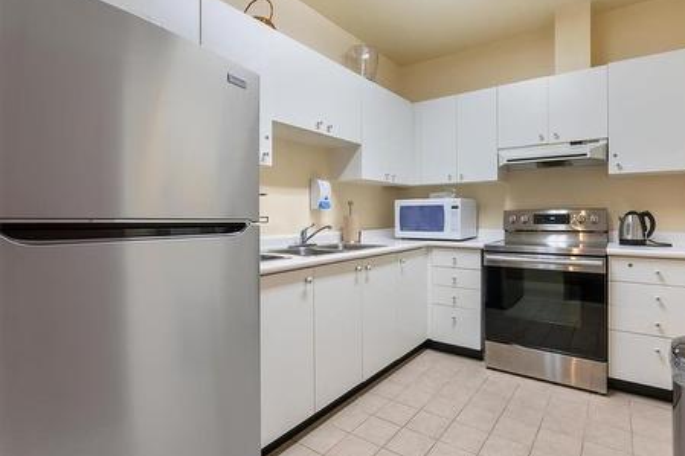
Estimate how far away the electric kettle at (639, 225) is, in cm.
233.8
